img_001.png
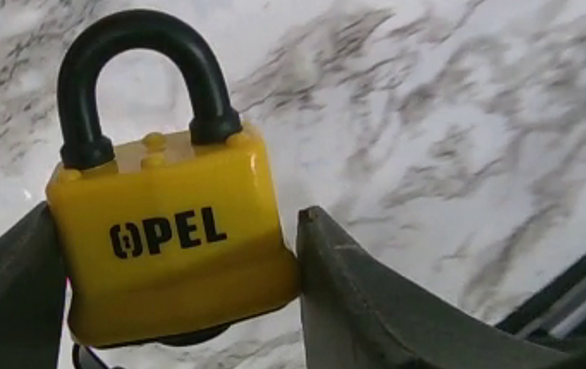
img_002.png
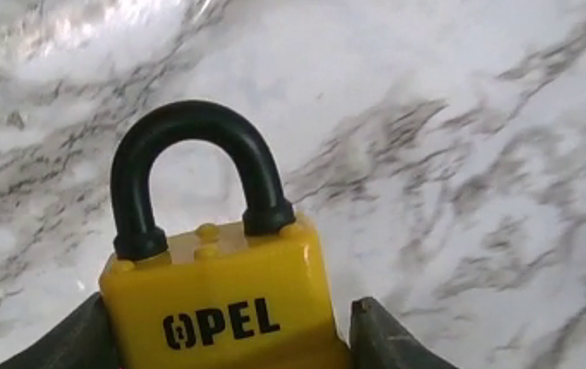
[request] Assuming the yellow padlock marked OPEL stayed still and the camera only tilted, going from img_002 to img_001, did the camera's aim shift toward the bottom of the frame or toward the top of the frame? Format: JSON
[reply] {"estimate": "toward the bottom of the frame"}
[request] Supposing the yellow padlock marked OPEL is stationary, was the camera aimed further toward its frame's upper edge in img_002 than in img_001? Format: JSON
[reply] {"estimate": "yes"}
